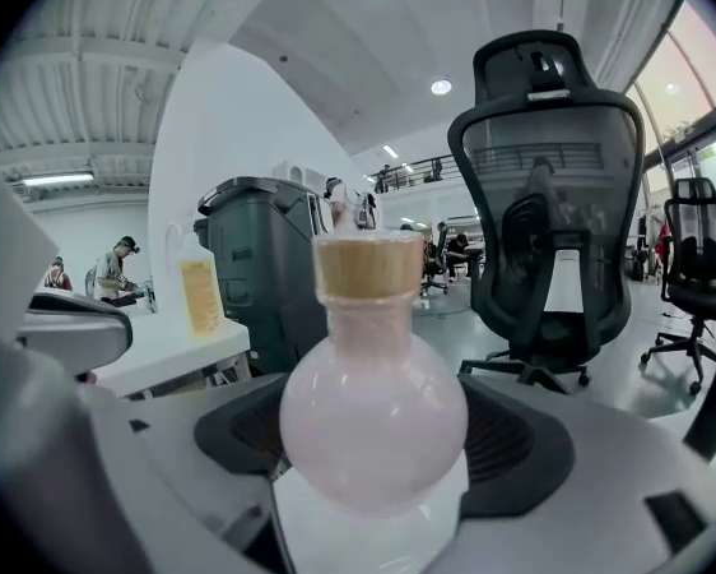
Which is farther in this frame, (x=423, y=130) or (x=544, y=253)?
(x=423, y=130)

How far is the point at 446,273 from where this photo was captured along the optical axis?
3231mm

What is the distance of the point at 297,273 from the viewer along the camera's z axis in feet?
2.84

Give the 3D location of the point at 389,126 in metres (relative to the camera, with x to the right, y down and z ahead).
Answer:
(0.840, -4.655, 4.536)

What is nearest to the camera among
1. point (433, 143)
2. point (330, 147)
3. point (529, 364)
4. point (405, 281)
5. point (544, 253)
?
point (405, 281)

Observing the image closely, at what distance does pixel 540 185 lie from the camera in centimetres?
30.8

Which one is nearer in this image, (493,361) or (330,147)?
(493,361)

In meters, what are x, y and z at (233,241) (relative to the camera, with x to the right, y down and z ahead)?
(-0.549, -0.193, 0.763)

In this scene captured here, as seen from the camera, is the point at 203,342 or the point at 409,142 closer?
the point at 203,342

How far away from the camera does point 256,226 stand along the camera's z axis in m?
0.73

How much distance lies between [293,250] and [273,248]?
0.10m

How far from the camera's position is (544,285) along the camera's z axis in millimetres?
349

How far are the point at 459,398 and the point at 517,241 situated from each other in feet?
1.84

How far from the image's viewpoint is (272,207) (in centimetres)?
74.7

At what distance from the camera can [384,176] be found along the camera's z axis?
19.122ft

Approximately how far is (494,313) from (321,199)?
1006 millimetres

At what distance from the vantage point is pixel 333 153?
2902mm

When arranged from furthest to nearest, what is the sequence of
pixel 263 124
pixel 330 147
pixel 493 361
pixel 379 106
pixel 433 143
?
pixel 433 143 > pixel 379 106 > pixel 330 147 > pixel 263 124 > pixel 493 361

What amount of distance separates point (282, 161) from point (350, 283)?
2.75 metres

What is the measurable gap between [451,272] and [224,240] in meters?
4.18

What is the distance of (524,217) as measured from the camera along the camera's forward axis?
1.239ft

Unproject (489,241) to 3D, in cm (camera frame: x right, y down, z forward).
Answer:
(38.2, -13.0, 47.8)

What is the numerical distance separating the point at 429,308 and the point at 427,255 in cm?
97.7
